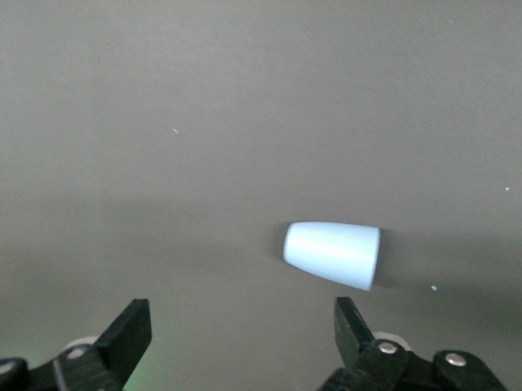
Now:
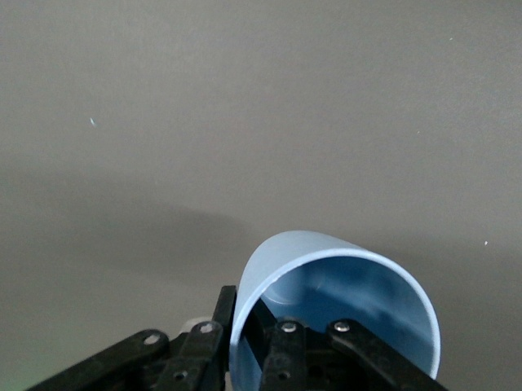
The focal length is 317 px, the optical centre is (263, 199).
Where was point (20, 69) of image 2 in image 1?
[123, 100]
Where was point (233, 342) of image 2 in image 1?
moved
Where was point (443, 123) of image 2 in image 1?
[453, 91]
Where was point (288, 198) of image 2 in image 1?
[330, 170]
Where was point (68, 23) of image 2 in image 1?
[153, 61]
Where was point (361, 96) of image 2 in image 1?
[380, 80]
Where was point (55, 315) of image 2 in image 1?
[159, 282]
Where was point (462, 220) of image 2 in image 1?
[481, 171]
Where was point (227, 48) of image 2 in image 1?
[270, 60]
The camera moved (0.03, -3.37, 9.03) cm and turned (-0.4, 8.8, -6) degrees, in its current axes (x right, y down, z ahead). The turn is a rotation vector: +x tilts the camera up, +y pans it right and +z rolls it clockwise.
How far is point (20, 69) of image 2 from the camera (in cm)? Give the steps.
In image 1: (123, 100)
Lens distortion: small
Corrected for the turn = (123, 100) rotated by (0.4, -8.8, 6) degrees = (72, 71)
Disparity in x = 72 − 20 = 52 px
Pixels from centre = 72 − 263 = -191 px
Depth = (focal length × move right − pixels from centre × move ahead) ÷ disparity = (317 × 0.03 − (-191) × 9.03) ÷ 52 = (9.51 − (-1724.73)) ÷ 52 = 1734.24 ÷ 52 = 33.4 cm
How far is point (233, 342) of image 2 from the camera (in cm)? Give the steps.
In image 1: it moved, so can't triangulate
Estimated depth ≈ 12.1 cm
